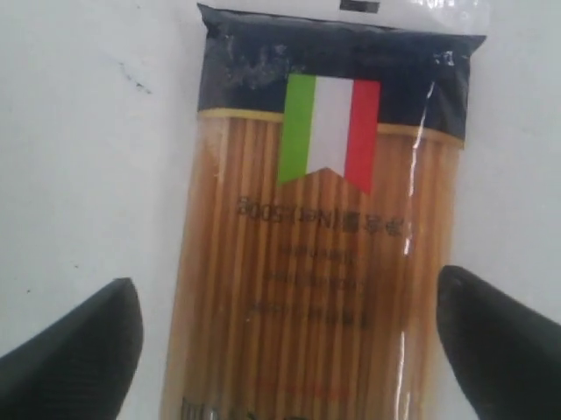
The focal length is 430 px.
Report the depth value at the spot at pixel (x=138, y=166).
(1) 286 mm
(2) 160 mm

2

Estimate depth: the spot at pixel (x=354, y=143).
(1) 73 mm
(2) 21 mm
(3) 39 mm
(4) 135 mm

4

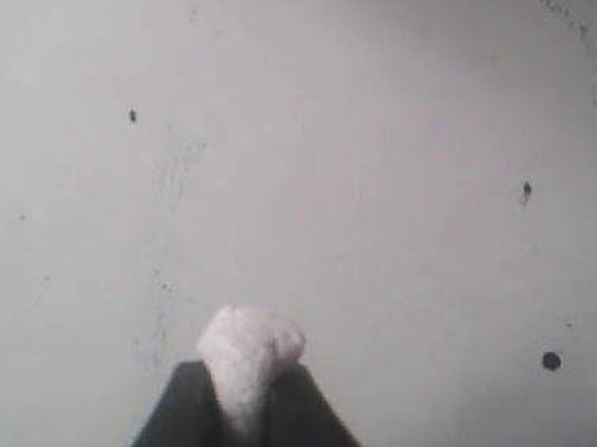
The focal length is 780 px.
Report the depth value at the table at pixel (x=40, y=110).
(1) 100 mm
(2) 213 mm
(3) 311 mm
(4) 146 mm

2

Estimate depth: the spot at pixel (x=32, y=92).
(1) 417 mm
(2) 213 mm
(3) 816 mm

2

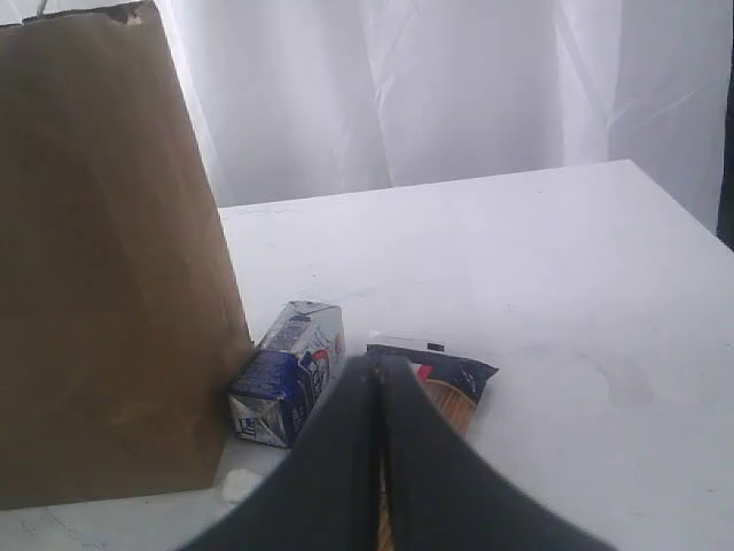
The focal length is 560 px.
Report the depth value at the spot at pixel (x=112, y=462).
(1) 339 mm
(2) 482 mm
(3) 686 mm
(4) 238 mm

1

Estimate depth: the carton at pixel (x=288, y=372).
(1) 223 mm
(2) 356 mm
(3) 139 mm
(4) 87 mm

2

